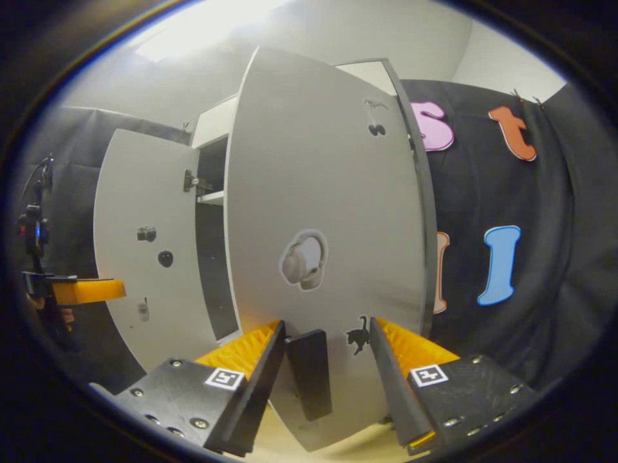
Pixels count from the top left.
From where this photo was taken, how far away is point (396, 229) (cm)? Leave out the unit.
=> 21.5
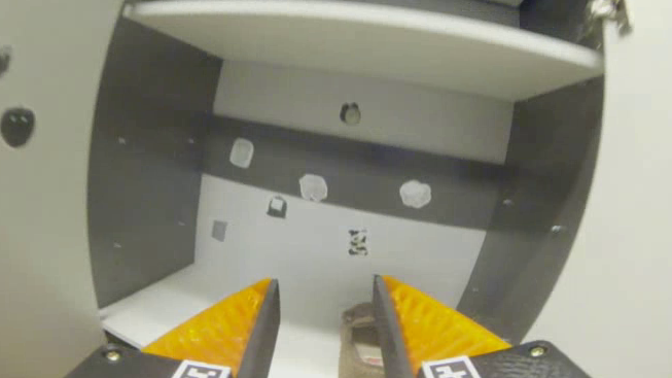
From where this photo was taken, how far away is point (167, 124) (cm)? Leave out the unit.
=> 41.0
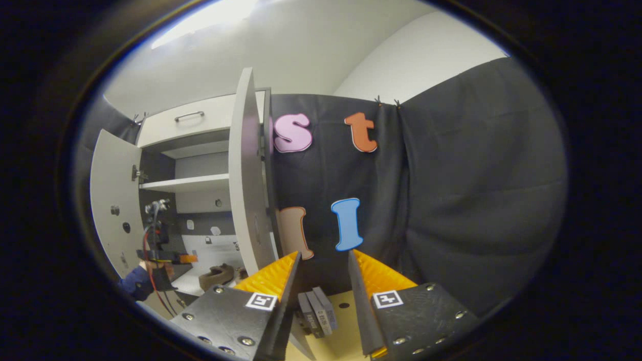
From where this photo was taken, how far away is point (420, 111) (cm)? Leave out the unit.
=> 75.2
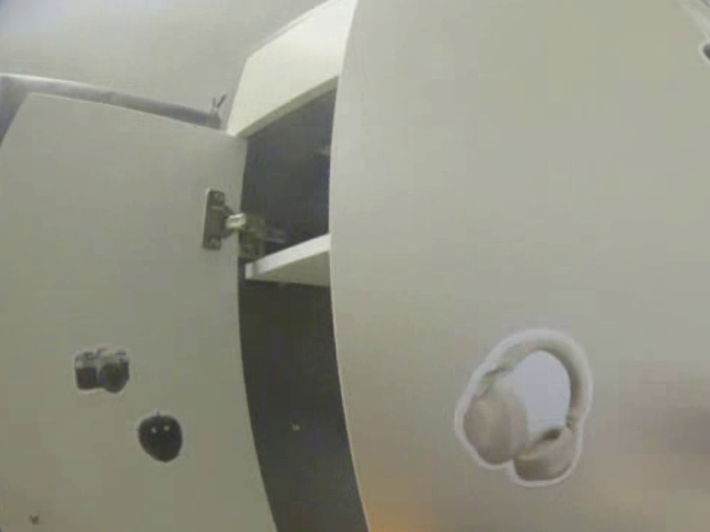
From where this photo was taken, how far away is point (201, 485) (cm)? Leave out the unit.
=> 32.8
